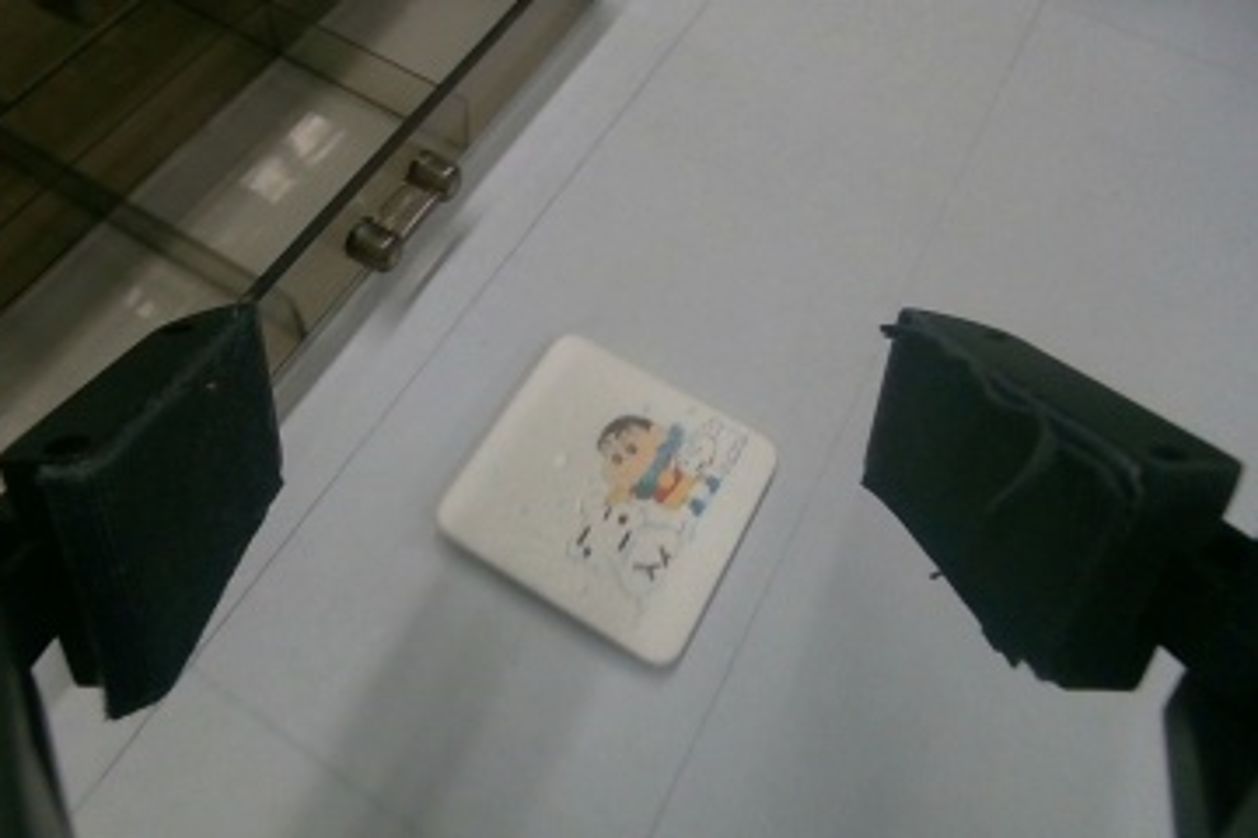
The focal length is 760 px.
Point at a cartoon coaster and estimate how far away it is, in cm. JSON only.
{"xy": [602, 497], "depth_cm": 16.4}
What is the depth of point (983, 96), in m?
0.23
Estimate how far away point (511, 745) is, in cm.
14.6
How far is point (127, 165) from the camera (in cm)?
20.3
